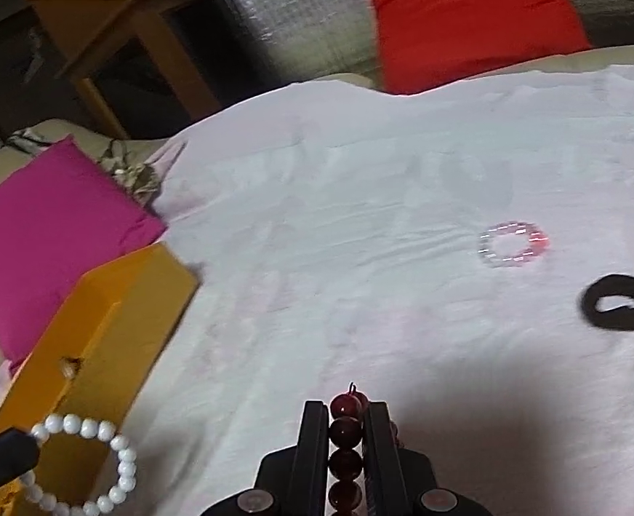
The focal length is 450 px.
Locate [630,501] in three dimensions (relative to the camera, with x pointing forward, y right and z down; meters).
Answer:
(0.130, 0.130, 0.098)

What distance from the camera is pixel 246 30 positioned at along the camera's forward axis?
3.624 ft

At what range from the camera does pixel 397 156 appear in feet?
1.594

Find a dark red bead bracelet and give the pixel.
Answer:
(345, 458)

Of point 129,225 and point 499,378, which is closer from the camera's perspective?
point 499,378

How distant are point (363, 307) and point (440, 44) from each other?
63.4 cm

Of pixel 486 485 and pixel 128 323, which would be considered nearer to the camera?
pixel 486 485

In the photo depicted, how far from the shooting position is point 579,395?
18.1cm

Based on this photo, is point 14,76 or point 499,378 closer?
point 499,378

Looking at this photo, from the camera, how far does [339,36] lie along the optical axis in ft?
3.405

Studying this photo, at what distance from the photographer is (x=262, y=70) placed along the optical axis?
3.873ft

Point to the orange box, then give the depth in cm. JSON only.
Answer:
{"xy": [114, 323], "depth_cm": 37.8}

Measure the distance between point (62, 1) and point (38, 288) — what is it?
2.846 feet

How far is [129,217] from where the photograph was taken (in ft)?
2.461

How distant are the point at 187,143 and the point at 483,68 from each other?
0.577 metres

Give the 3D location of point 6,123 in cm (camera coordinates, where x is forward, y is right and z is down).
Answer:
(366.3, -320.1, -145.7)

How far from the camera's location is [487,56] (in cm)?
68.6

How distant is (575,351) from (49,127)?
1.383 meters

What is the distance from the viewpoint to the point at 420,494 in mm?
77
